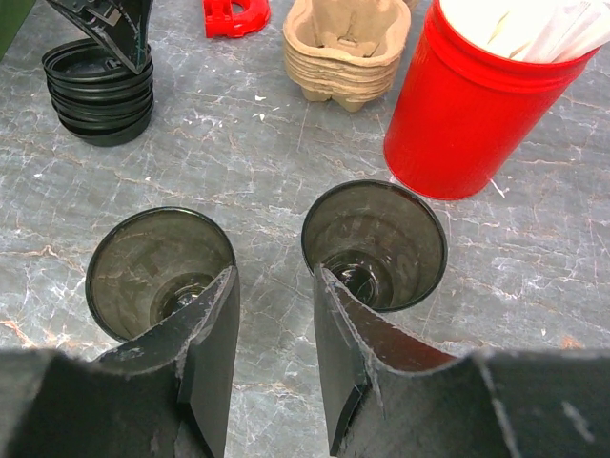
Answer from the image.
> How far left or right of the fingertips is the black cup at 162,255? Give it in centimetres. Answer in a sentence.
The lateral move that lines the hand up with the black cup at 162,255 is 8.2 centimetres to the left.
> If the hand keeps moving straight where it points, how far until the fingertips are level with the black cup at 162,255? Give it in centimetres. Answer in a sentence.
Along the gripper's pointing direction, the black cup at 162,255 lies ahead of the fingertips by 8.9 centimetres.
